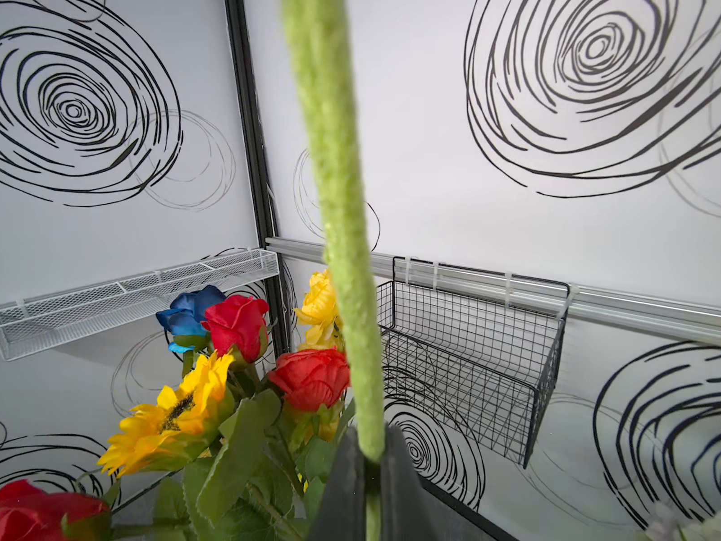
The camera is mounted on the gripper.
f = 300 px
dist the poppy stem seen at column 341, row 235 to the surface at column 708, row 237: 42.4 centimetres
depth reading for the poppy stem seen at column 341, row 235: 5.5 centimetres
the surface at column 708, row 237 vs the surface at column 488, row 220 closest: the surface at column 708, row 237
